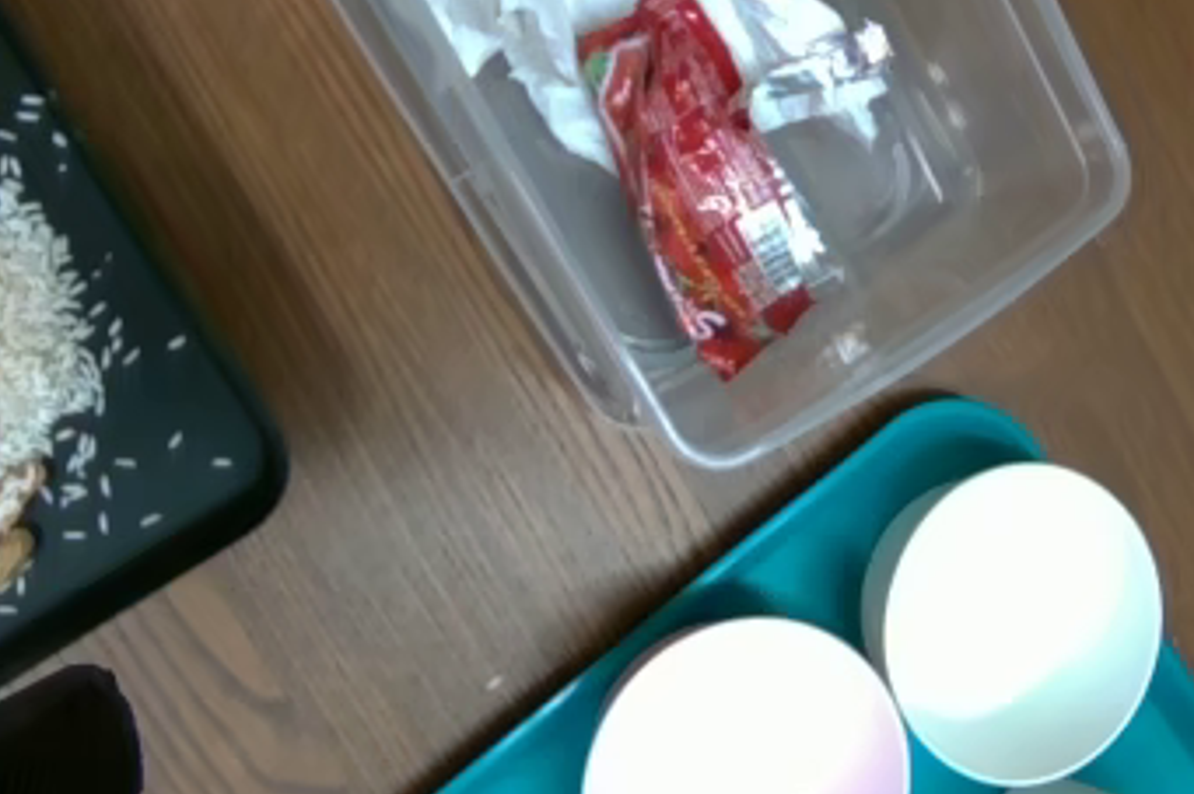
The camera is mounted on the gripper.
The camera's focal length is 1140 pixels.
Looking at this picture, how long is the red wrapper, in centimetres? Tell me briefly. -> About 13 cm.
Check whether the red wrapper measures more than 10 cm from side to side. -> No.
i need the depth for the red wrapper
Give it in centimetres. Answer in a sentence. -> It's roughly 41 cm from the lens.
